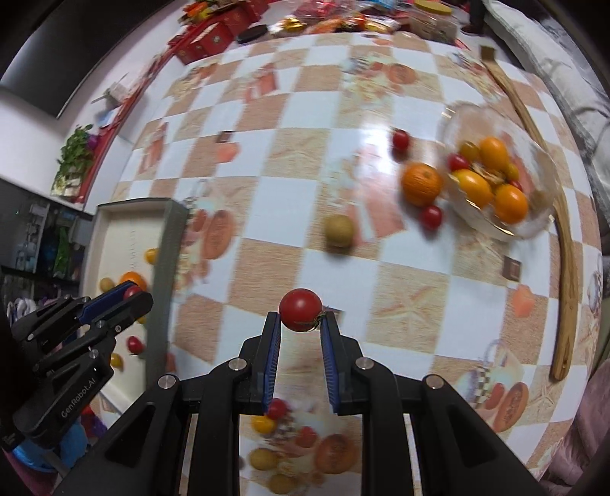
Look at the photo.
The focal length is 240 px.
what is distance of the spot at x=273, y=452 to the camera
I need it in millimetres. Roughly is fine. Say it as you would aloud. Answer: one hundred sixty-eight millimetres
which of the spot at x=175, y=135 and the spot at x=470, y=317 does the camera see from farther away Answer: the spot at x=175, y=135
Find the distance between the spot at x=191, y=176 and the camera. I need it in millimetres. Roughly is fine. Say it as you would aloud. Answer: two hundred sixty-two millimetres
please estimate depth for the spot at x=401, y=84
I need it in millimetres. Roughly is fine. Say it as you would aloud. Answer: two hundred five millimetres
What depth does the camera see the spot at x=403, y=266 at, in millimetres? Roughly is fine. Say it as you would aloud. Answer: one hundred seventy-six millimetres
What's the camera depth reading for the spot at x=132, y=136, in millimetres? Roughly is fine. Say it as you would aloud. Answer: one thousand one hundred fifty-six millimetres
Taking depth into account, what's the distance between the spot at x=191, y=176 and the spot at x=175, y=135, in millimetres? Roughly is fine. Say it as you would aloud. Answer: one hundred fourteen millimetres
Find the real distance, not the image one, between the spot at x=132, y=136 and the spot at x=273, y=452. I need it in millimetres. Roughly is fine. Say it as you would aloud. Answer: one thousand eight hundred thirty-one millimetres
